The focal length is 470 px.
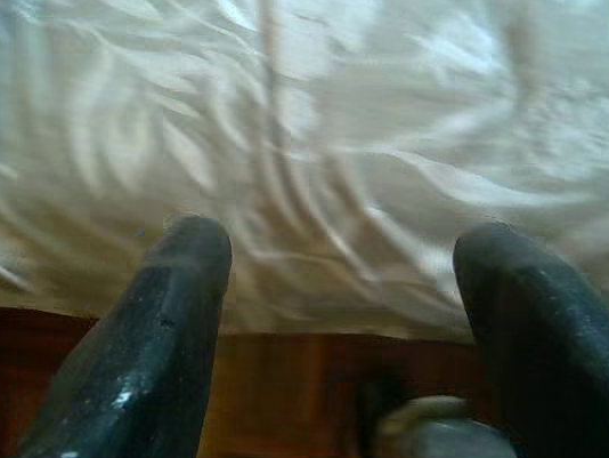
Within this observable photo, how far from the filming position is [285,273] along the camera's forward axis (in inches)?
11.06

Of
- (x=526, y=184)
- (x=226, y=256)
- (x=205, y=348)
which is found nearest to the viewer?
(x=205, y=348)

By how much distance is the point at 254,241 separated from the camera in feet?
0.893

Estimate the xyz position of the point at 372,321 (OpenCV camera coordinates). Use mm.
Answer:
(45, 61, 304)

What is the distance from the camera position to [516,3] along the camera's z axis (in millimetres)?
272

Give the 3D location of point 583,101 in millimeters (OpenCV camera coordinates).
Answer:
(162, -74, 260)

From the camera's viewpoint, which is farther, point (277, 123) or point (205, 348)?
point (277, 123)

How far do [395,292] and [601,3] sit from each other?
216 millimetres

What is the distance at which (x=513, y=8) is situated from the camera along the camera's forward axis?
271 mm

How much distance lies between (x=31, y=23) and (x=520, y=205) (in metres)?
0.314

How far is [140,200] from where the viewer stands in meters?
0.271

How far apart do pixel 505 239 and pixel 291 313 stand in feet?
0.771

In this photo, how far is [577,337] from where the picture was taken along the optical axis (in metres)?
0.061

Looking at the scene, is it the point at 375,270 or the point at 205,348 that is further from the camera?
the point at 375,270

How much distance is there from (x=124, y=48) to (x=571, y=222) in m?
0.281

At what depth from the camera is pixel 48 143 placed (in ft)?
0.886

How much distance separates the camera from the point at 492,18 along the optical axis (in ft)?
0.889
